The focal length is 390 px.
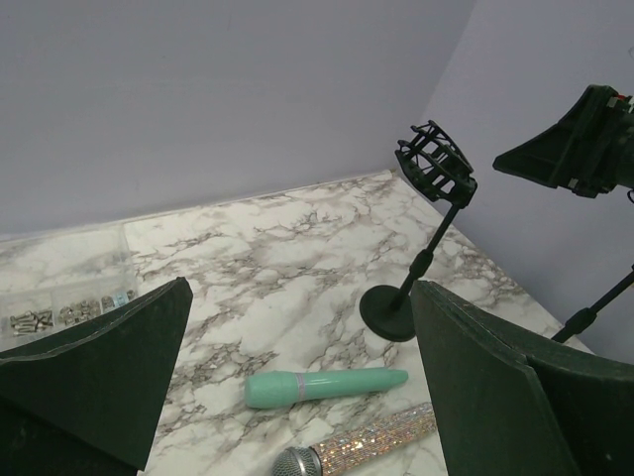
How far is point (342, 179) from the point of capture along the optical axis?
93.7 cm

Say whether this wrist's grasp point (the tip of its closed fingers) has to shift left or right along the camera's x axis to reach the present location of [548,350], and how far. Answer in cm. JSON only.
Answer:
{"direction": "right", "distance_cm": 5.4}

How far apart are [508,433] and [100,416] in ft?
0.289

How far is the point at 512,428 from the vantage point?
7.5cm

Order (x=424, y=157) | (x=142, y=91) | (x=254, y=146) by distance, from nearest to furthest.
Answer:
(x=424, y=157)
(x=142, y=91)
(x=254, y=146)

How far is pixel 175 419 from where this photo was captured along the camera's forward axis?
0.456 metres

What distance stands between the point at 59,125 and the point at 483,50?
79.3cm

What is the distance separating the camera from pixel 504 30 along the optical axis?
0.766m

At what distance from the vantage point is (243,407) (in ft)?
1.603

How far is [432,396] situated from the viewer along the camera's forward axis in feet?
0.413

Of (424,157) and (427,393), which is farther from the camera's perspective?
(427,393)

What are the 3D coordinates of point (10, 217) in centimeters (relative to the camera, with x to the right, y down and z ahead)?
(-44.5, -3.6, 55.2)

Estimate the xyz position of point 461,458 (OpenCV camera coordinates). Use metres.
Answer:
(0.038, 0.057, 0.102)

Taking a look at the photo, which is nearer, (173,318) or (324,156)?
(173,318)

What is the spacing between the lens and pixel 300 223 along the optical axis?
776mm

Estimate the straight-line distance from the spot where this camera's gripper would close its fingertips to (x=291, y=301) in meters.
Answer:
0.487

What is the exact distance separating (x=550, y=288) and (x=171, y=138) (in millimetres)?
797

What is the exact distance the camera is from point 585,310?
593 mm

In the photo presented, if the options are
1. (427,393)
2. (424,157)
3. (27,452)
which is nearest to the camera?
(27,452)

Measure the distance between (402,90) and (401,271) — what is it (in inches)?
15.82

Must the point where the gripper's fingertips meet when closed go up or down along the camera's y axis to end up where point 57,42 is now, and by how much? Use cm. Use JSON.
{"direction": "up", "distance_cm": 25.1}

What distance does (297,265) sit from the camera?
692 mm

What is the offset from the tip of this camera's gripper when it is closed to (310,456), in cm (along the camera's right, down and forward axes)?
(-0.4, 21.7, 27.6)

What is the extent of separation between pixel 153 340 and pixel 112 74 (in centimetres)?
51.0

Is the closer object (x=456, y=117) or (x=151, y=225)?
(x=151, y=225)

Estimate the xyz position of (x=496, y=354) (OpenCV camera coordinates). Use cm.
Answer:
(3.7, 2.4, 8.1)

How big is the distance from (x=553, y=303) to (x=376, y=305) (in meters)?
0.434
